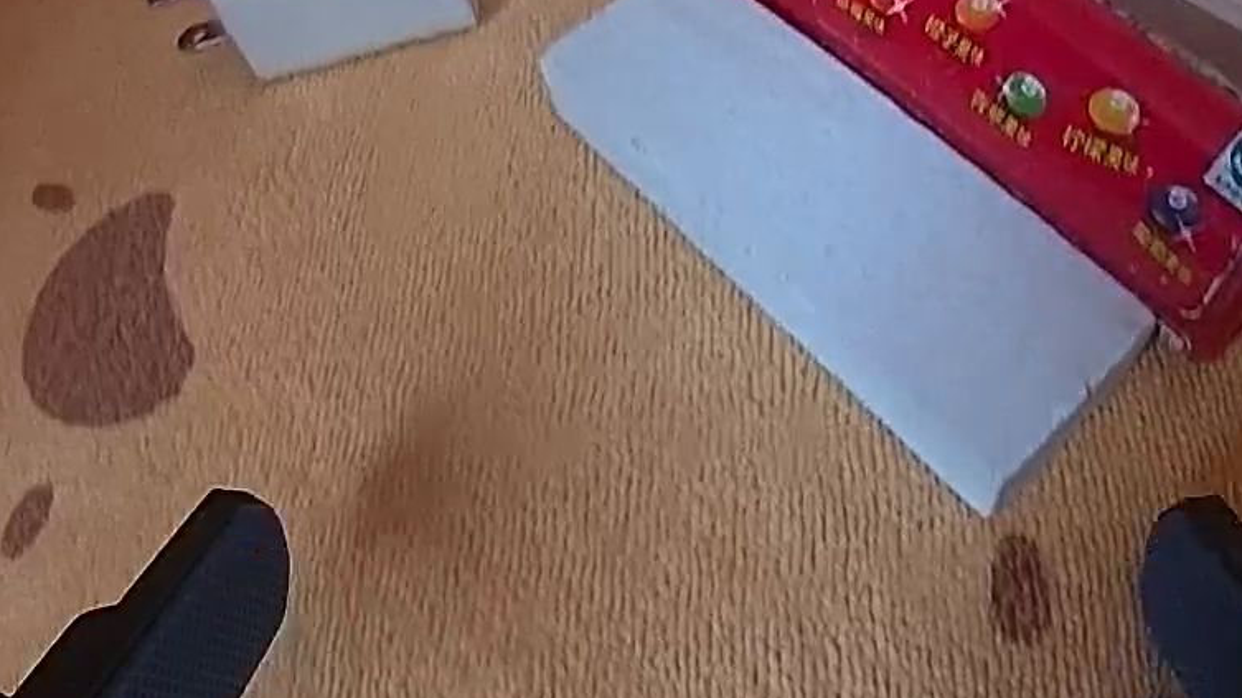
Operator: For moving the long pale grey rectangular block @ (970, 330) to the red cylindrical tube, state the direction in the image: up or down.
Robot: Up.
Operator: Is the long pale grey rectangular block @ (970, 330) narrow enough to fit in a gripper that opens to 77 millimetres?
Robot: Yes.
